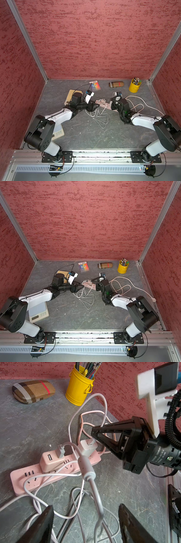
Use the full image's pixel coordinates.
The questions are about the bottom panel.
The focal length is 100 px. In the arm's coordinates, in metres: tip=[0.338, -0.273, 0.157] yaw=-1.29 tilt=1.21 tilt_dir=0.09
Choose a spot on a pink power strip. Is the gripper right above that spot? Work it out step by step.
Pink power strip: at (35, 481)
Where the gripper would land: (86, 509)
Error right in the picture ≈ -0.051 m
Error up in the picture ≈ 0.064 m
Picture right, in the arm's axes = (cos(yaw), sin(yaw)) = (cos(-1.29), sin(-1.29)) = (0.277, -0.961)
Picture up, in the arm's axes = (-sin(yaw), cos(yaw)) = (0.961, 0.277)
Move = error right × picture right + error up × picture up = -0.051 × (0.277, -0.961) + 0.064 × (0.961, 0.277) = (0.047, 0.067) m
New position = tip + move = (0.338, -0.273) + (0.047, 0.067) = (0.385, -0.206) m
Distance to move = √(0.047² + 0.067²) = 0.082 m
Lined up (within 0.02 m)? 0.082 ≥ 0.02, so no
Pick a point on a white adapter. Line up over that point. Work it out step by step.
White adapter: at (88, 447)
Where the gripper would land: (86, 509)
Error right in the picture ≈ 0.035 m
Error up in the picture ≈ 0.133 m
Picture right, in the arm's axes = (cos(yaw), sin(yaw)) = (cos(-1.29), sin(-1.29)) = (0.277, -0.961)
Picture up, in the arm's axes = (-sin(yaw), cos(yaw)) = (0.961, 0.277)
Move = error right × picture right + error up × picture up = 0.035 × (0.277, -0.961) + 0.133 × (0.961, 0.277) = (0.138, 0.003) m
New position = tip + move = (0.338, -0.273) + (0.138, 0.003) = (0.476, -0.270) m
Distance to move = √(0.138² + 0.003²) = 0.138 m
Lined up before the move (within 0.02 m)? 0.138 ≥ 0.02, so no
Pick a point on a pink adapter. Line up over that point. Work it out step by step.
Pink adapter: at (51, 462)
Where the gripper would land: (86, 509)
Error right in the picture ≈ -0.034 m
Error up in the picture ≈ 0.083 m
Picture right, in the arm's axes = (cos(yaw), sin(yaw)) = (cos(-1.29), sin(-1.29)) = (0.277, -0.961)
Picture up, in the arm's axes = (-sin(yaw), cos(yaw)) = (0.961, 0.277)
Move = error right × picture right + error up × picture up = -0.034 × (0.277, -0.961) + 0.083 × (0.961, 0.277) = (0.070, 0.056) m
New position = tip + move = (0.338, -0.273) + (0.070, 0.056) = (0.408, -0.217) m
Distance to move = √(0.070² + 0.056²) = 0.090 m
Lined up before the move (within 0.02 m)? 0.090 ≥ 0.02, so no
